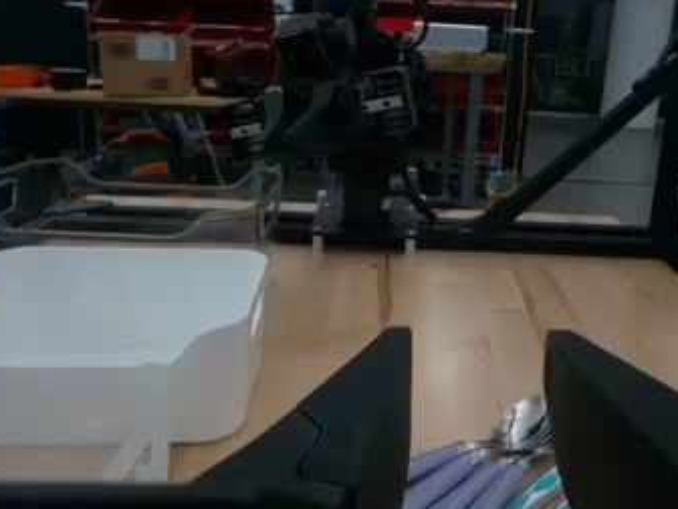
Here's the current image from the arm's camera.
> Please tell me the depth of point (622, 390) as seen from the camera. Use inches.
Maybe 3.0 inches.
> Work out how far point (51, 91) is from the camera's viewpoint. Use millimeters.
Maybe 2436 millimeters.
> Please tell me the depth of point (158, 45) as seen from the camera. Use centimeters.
The camera is 243.3 centimeters from point (158, 45).
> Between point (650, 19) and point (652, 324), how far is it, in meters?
4.156 meters or so.
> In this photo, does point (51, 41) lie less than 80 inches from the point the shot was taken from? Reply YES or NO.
NO.
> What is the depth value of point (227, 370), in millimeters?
Point (227, 370) sits about 416 millimeters away.
